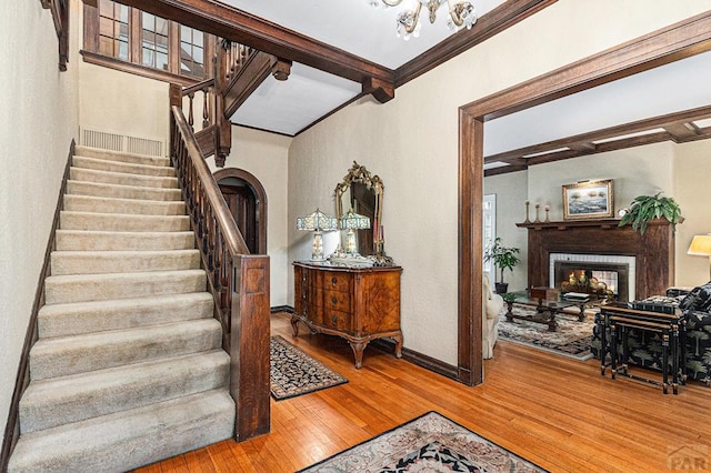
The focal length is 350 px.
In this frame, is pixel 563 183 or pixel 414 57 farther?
pixel 563 183

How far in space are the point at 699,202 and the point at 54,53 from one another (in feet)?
26.3

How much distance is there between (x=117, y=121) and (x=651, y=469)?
6.61 metres

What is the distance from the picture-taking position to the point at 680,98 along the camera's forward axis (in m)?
3.96

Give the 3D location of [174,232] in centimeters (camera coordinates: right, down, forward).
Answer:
(-171, -4, 336)

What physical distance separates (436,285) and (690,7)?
2433 millimetres

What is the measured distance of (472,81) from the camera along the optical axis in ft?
9.82

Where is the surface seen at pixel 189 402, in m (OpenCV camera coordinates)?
(-0.98, 0.98, 2.10)

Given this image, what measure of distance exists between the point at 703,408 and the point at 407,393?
2113 mm

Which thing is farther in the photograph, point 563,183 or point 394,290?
point 563,183

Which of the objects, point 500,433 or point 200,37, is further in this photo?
point 200,37

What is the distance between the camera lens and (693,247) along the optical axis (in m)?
5.04

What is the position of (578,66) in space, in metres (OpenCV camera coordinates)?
(1.44, -1.10, 2.30)

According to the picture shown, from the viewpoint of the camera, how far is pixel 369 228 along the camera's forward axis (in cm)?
419

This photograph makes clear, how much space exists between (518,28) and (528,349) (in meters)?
3.17

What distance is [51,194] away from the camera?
2650mm

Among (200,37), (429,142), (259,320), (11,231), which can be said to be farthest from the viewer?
(200,37)

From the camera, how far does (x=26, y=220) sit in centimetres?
190

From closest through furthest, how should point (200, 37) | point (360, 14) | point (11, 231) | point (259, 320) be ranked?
1. point (11, 231)
2. point (259, 320)
3. point (360, 14)
4. point (200, 37)

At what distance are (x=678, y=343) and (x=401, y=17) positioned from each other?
323 cm

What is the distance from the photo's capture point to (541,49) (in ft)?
8.24

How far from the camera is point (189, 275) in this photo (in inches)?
111

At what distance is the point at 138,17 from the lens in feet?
18.2
